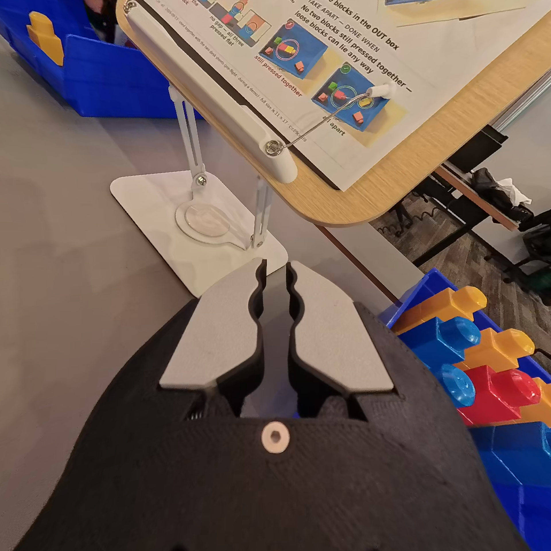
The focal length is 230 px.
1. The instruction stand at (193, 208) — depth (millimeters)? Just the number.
326
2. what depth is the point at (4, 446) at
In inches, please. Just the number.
5.8
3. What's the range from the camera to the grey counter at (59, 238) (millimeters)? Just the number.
238
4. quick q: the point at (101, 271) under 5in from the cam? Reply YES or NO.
NO
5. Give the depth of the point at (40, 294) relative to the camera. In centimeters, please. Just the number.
20.3
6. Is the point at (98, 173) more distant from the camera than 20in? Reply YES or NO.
NO
